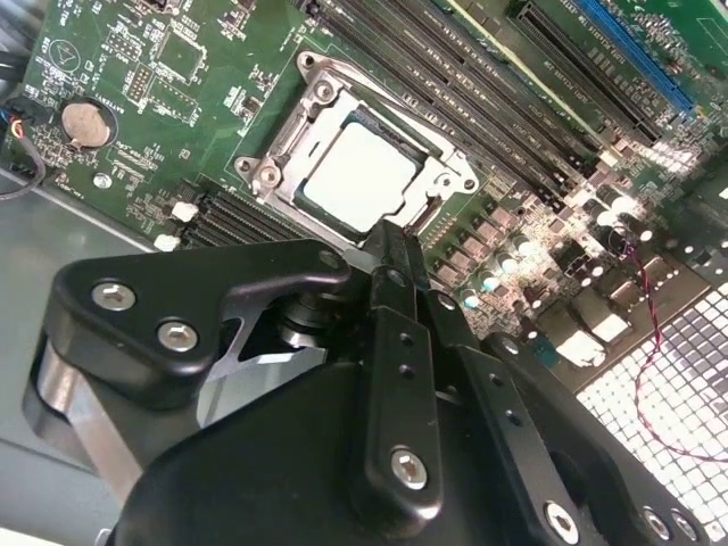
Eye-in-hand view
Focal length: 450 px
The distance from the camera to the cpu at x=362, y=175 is 21 cm.
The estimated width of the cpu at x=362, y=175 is 4 cm.
